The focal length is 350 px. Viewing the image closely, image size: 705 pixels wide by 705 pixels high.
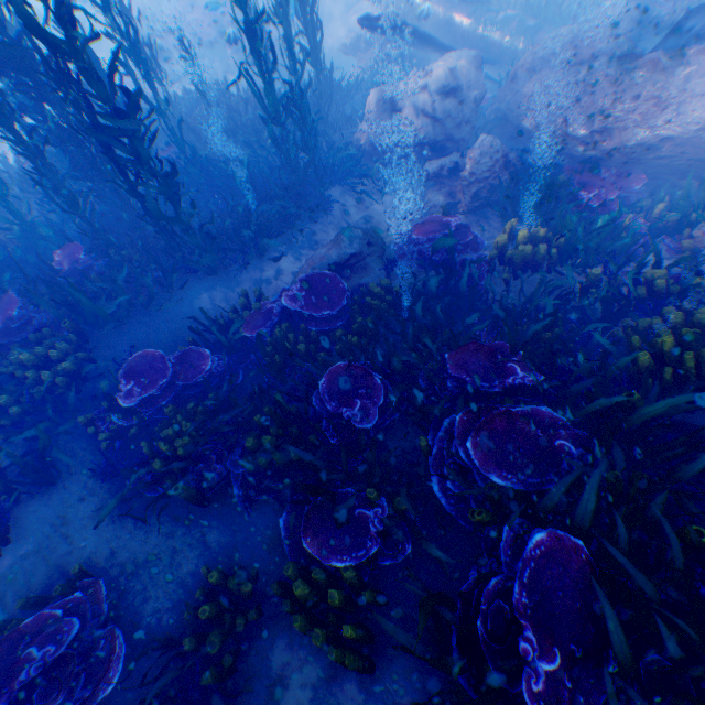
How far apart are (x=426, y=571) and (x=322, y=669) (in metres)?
1.47

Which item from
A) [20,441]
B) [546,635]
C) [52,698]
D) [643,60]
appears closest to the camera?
[546,635]

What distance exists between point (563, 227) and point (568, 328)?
2017 mm

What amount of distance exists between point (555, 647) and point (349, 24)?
26227 millimetres

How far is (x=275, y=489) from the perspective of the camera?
16.1 ft

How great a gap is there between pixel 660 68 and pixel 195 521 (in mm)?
11323

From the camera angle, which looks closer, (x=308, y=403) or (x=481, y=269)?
(x=308, y=403)

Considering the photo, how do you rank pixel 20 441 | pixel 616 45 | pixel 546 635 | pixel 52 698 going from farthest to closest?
pixel 616 45 → pixel 20 441 → pixel 52 698 → pixel 546 635

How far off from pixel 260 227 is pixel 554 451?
24.0 ft

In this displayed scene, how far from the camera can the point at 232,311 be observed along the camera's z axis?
7.39 metres

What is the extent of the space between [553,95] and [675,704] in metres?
10.6

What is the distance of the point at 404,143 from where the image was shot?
9.66 m

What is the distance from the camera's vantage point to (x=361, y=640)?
132 inches

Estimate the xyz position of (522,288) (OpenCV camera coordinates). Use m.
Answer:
(3.05, -1.16, 6.32)

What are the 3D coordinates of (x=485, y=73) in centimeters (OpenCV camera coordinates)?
(478, -1006, 1270)

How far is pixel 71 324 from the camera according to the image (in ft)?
22.2

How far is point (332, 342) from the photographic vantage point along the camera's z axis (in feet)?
21.7

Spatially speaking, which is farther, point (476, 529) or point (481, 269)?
point (481, 269)

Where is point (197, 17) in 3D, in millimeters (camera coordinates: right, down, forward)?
(-9282, -20117, 21141)

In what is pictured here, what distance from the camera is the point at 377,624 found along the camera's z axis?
3.71 metres

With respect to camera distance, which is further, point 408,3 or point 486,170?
point 408,3

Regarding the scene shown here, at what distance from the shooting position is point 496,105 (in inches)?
393

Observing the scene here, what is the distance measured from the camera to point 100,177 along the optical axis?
24.8ft
